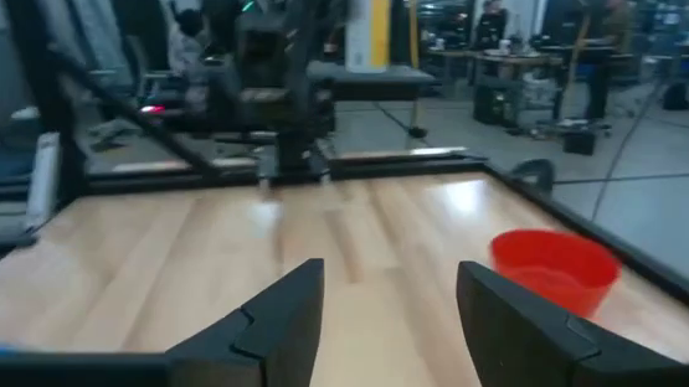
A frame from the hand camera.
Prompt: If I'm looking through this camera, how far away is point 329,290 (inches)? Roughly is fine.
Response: Roughly 17 in.

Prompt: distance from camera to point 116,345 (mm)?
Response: Roughly 353 mm.

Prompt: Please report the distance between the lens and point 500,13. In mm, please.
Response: Roughly 4689 mm.

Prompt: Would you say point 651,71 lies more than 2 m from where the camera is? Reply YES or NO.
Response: YES.

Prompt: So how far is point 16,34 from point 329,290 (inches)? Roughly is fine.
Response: Roughly 23 in.

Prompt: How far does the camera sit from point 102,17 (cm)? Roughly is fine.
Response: Roughly 439 cm.

